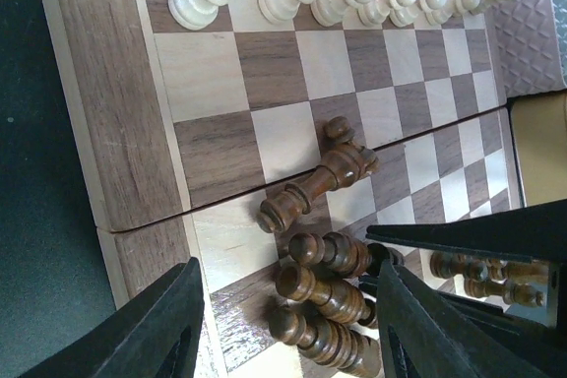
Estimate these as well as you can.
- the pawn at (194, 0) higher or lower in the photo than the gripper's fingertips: higher
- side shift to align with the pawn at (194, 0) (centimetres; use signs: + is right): -3.1
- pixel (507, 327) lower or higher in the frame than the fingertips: lower
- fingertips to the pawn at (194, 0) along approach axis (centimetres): 5.6
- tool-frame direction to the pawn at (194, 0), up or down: up
